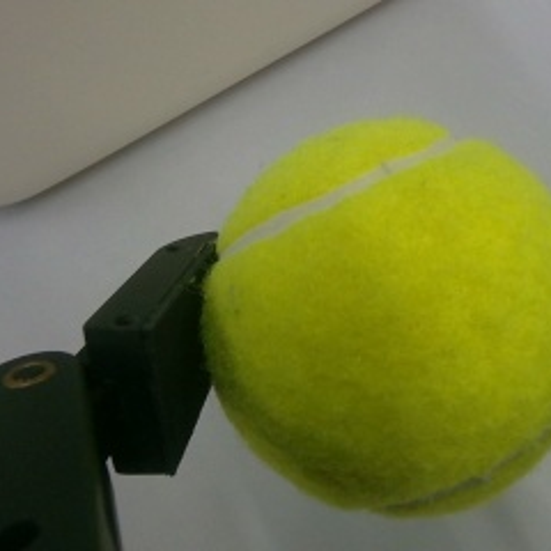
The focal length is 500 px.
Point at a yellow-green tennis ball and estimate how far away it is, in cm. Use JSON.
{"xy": [398, 320], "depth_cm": 6.9}
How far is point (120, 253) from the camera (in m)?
0.179
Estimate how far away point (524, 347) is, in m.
0.072
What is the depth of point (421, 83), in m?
0.200
